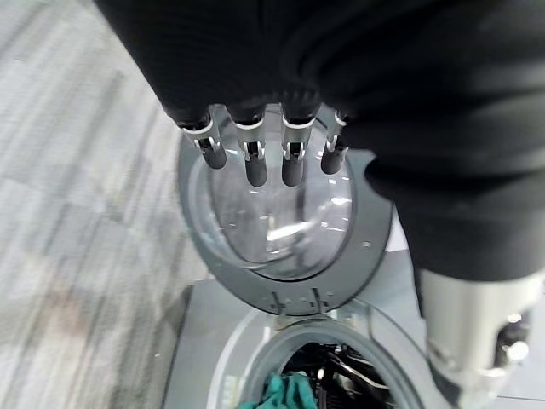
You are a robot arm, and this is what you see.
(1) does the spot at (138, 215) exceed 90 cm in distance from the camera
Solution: No.
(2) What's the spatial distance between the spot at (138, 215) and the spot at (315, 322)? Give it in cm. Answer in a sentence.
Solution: The straight-line distance between the spot at (138, 215) and the spot at (315, 322) is 50.2 cm.
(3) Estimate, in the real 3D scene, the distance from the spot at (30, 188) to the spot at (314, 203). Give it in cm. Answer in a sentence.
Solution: The straight-line distance between the spot at (30, 188) and the spot at (314, 203) is 55.0 cm.
